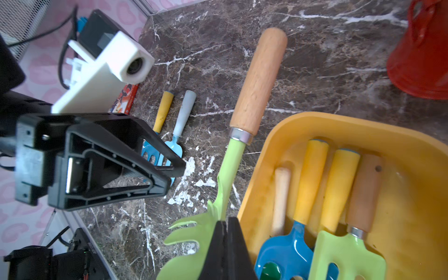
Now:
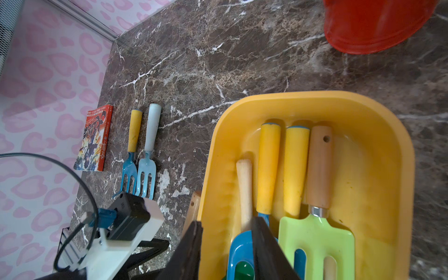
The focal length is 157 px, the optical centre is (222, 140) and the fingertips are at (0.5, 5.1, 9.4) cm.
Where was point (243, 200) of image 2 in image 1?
[278, 205]
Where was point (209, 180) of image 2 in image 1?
[256, 181]
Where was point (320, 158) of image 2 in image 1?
[369, 185]
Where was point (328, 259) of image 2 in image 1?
[359, 277]
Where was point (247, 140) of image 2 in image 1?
[289, 151]
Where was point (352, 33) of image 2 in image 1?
[418, 76]
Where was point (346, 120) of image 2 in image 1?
[399, 155]
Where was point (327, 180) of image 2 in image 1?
[372, 207]
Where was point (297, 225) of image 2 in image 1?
[334, 241]
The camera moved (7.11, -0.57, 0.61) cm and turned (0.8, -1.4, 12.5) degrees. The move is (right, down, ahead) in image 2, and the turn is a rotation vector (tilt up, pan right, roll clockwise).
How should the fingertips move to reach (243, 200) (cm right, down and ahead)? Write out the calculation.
Match in image 1: (278, 205)
Lens distortion: small
Without the rotation = (278, 205) rotated by (-0.8, 1.4, -12.5) degrees = (296, 194)
Parallax in x = 296 - 243 = 53 px
Pixels from centre = 296 - 222 = 74 px
Depth = (focal length * move right - pixels from centre * move ahead) / parallax = (157 * 7.11 - 74 * 0.61) / 53 = (1116.27 - 45.14) / 53 = 1071.13 / 53 = 20.2 cm
Right of the camera: about 2.7 cm
Down from the camera: about 7.2 cm
From the fingertips = (right, down, depth) - fingertips = (2.7, 7.2, 20.2) - (0.5, 5.1, 9.4) = (2.2, 2.1, 10.8) cm
Would the fingertips close on that exact spot? no
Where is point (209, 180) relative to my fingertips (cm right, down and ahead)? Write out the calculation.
Match in image 1: (256, 181)
Lens distortion: small
Without the rotation = (256, 181) rotated by (-0.8, 1.4, -12.5) degrees = (269, 175)
Parallax in x = 269 - 209 = 60 px
Pixels from centre = 269 - 222 = 47 px
Depth = (focal length * move right - pixels from centre * move ahead) / parallax = (157 * 7.11 - 47 * 0.61) / 60 = (1116.27 - 28.67) / 60 = 1087.6 / 60 = 18.1 cm
Right of the camera: about -1.4 cm
Down from the camera: about 4.3 cm
From the fingertips = (right, down, depth) - fingertips = (-1.4, 4.3, 18.1) - (0.5, 5.1, 9.4) = (-1.9, -0.8, 8.7) cm
Would the fingertips close on that exact spot? no
